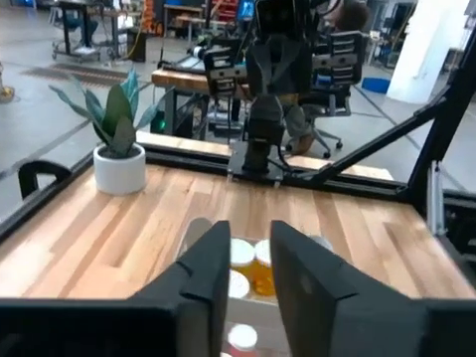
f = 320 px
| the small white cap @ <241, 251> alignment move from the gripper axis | right by 1.0 cm and down by 17.2 cm |
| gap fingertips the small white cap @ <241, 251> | 31.4 cm |
